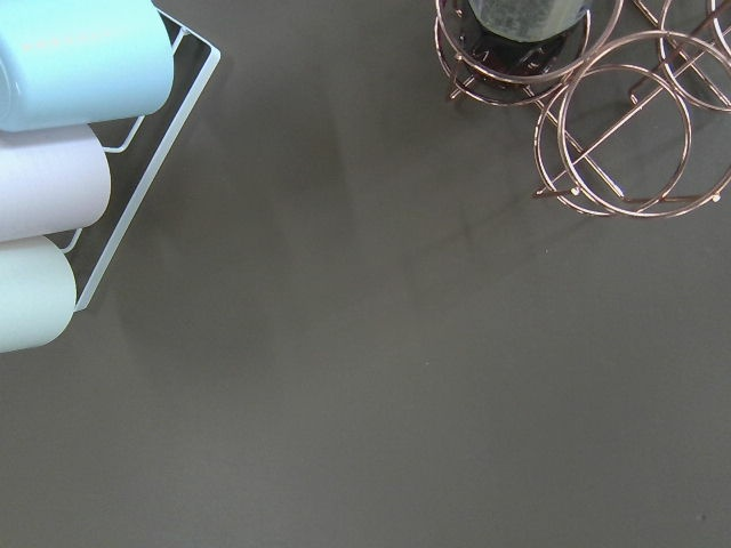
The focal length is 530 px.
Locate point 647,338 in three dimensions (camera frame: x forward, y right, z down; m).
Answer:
(0.378, 0.200, 0.044)

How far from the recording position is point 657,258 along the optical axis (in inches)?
14.56

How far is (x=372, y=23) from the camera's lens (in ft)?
1.21

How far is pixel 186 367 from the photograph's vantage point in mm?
416

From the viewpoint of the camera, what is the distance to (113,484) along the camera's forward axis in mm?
437

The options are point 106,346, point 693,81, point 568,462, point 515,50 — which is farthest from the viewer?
point 106,346

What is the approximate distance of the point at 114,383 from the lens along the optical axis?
425mm

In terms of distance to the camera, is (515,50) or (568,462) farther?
(568,462)

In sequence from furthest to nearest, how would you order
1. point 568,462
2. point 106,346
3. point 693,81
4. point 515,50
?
point 106,346, point 568,462, point 693,81, point 515,50

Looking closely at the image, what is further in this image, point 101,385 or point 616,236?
point 101,385

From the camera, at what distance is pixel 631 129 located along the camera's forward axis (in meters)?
0.36

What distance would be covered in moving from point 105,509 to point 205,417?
0.12 meters

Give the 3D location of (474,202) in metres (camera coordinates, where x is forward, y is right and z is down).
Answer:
(0.378, 0.077, -0.053)

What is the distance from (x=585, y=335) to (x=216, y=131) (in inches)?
12.03

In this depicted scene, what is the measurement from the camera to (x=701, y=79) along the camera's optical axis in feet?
1.15

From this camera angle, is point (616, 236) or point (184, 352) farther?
point (184, 352)

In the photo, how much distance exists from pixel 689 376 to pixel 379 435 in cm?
22.8

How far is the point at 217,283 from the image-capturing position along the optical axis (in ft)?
1.33

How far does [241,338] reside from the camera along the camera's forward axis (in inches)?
16.09

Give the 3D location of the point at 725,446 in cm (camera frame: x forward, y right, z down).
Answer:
(38.2, 26.0, 12.3)

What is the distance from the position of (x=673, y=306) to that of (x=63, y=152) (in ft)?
1.31

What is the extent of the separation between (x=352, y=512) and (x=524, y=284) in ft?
0.73

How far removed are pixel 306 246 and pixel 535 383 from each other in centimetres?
19.6
